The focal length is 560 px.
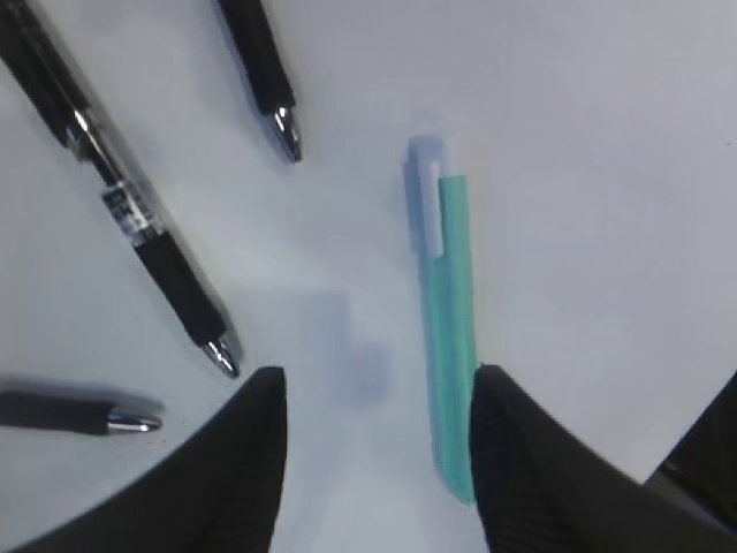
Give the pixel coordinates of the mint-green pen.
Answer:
[446, 334]

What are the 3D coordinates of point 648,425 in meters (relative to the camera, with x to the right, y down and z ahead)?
(0.099, 0.060, 0.202)

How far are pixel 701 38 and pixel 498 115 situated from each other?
63mm

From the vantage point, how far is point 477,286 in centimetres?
18.8

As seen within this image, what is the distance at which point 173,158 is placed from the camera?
0.177 m

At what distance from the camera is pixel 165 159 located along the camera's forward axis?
6.97 inches

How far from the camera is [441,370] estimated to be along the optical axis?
18.9cm

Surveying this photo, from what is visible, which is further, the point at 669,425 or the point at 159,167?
the point at 669,425

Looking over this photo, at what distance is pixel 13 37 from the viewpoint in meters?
0.160

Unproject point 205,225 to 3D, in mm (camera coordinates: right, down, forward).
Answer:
(-53, -10, 182)

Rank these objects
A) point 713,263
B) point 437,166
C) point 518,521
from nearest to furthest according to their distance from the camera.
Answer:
1. point 518,521
2. point 437,166
3. point 713,263

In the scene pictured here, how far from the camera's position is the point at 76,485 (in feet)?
0.676

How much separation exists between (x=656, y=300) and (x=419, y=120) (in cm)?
9.9

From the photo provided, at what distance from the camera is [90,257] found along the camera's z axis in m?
0.185

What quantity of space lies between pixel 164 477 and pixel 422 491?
5.86 inches

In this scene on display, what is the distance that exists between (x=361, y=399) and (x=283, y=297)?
0.149 ft

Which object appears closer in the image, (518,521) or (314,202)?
(518,521)

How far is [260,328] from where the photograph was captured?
191 millimetres
